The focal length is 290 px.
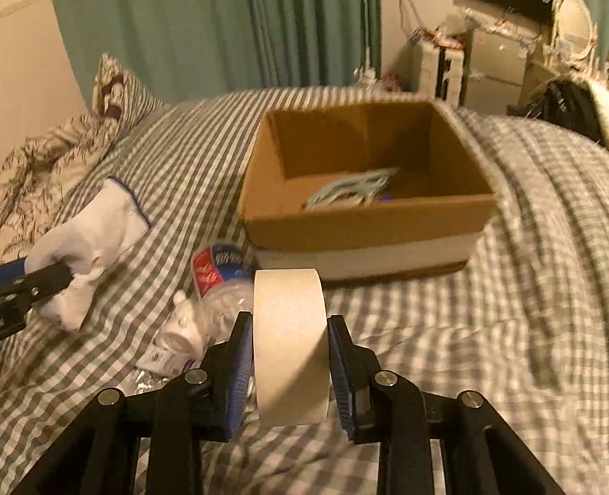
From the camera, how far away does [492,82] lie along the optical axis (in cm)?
128.2

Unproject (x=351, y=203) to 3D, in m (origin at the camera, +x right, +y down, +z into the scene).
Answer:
(0.056, -0.052, 0.347)

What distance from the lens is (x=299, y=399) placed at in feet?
0.347

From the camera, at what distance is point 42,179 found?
44.7 cm

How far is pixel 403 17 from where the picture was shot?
1.446 meters

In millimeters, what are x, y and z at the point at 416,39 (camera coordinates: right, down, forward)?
(745, -1345, 1456)

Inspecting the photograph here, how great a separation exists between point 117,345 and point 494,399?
0.336m

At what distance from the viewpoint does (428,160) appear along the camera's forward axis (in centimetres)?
36.6

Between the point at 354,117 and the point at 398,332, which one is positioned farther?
the point at 354,117

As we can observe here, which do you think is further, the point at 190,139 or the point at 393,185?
the point at 190,139

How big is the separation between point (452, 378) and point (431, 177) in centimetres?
27.4

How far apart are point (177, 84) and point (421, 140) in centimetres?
123.9

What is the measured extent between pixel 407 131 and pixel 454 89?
1493 millimetres

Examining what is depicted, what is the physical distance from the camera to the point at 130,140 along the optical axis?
1.785 ft

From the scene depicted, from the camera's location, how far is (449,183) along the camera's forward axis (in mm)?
303

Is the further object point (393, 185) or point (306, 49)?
point (306, 49)

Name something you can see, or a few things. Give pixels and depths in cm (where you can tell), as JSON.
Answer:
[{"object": "crushed clear plastic bottle", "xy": [215, 289]}, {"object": "sock", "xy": [93, 236]}, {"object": "box", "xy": [367, 232], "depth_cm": 22.9}]

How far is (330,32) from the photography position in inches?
65.22
